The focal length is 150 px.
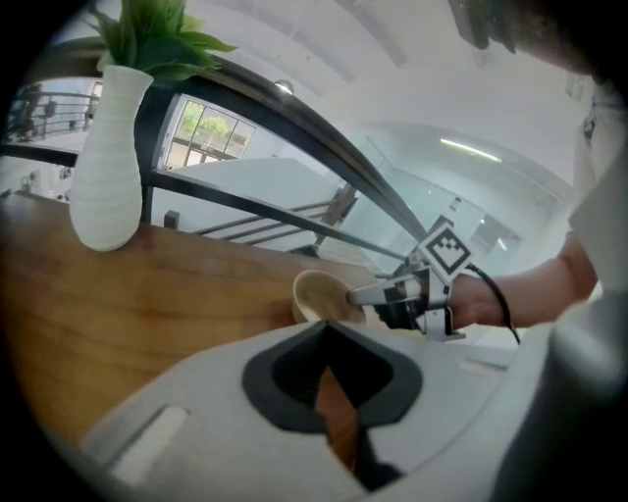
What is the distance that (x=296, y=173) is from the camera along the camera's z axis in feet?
5.603

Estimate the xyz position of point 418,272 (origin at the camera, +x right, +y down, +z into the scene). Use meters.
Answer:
(0.130, 0.031, 0.178)

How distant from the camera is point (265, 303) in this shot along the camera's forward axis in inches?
7.52

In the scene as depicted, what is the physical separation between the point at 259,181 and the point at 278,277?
1.665 metres

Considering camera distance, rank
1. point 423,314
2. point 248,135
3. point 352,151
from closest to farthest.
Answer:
point 423,314 → point 352,151 → point 248,135

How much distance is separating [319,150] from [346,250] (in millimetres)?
3161

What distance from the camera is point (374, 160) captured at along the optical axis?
320.8 cm

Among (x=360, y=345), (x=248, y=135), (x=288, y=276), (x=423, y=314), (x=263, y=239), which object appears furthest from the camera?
(x=248, y=135)

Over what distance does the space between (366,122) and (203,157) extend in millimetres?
6226

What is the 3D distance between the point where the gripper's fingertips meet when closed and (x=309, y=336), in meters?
0.033

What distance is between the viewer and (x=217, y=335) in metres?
0.122

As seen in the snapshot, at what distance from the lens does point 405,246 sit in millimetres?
3059

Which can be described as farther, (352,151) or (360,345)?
(352,151)

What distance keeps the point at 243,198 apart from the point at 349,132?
10.886ft

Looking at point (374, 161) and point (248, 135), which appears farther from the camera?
point (248, 135)

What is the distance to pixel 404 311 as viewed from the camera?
0.674ft

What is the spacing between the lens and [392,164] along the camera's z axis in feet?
11.184

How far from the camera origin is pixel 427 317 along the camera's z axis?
162mm

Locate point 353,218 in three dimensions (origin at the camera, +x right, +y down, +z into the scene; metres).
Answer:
(0.925, -0.889, 4.197)

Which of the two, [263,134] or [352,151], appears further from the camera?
[263,134]

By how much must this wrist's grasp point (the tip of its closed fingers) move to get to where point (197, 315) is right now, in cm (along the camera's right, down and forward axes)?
(-14.1, 1.8, 1.4)

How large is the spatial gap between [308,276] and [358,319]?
10.3 cm

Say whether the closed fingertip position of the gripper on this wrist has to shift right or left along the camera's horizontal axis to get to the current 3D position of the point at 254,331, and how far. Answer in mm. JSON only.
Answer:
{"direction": "left", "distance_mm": 85}

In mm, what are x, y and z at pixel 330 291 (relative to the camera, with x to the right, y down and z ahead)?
(13, 68, 230)

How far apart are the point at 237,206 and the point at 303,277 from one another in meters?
0.229

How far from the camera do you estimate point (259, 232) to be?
186.3 cm

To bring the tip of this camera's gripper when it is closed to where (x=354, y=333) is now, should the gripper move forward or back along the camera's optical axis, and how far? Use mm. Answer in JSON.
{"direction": "back", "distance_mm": 27}
